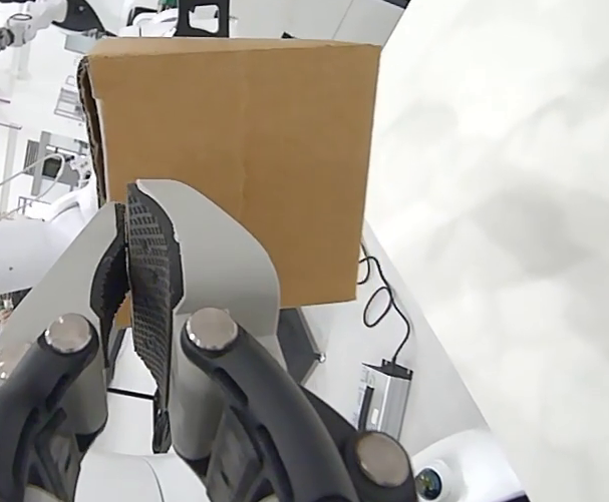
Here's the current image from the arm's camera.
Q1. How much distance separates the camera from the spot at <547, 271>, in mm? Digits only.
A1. 407

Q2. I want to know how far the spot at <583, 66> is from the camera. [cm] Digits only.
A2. 41.3

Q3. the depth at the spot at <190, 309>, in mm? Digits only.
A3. 91

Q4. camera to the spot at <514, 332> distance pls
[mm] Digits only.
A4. 421

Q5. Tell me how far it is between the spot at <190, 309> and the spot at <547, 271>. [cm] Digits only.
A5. 37.1

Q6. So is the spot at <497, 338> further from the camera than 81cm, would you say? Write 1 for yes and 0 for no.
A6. 0

